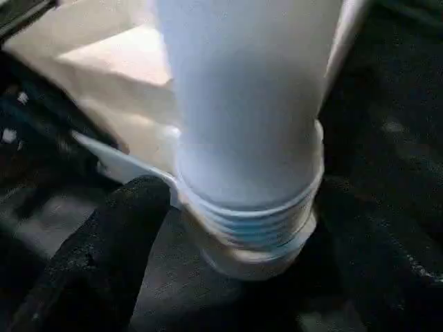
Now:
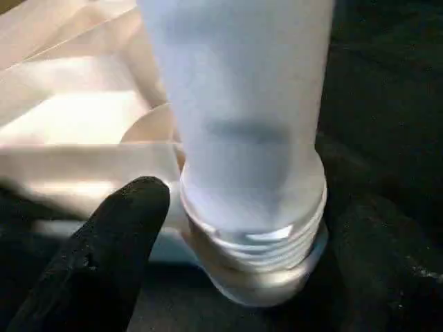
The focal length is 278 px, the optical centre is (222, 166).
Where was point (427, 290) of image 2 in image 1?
on the gripper
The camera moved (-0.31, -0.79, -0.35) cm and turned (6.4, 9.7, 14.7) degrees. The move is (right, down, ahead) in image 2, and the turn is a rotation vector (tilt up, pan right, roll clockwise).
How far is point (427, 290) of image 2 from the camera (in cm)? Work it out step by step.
Match in image 1: it moves with the camera, so can't triangulate
Depth ≈ 5.5 cm
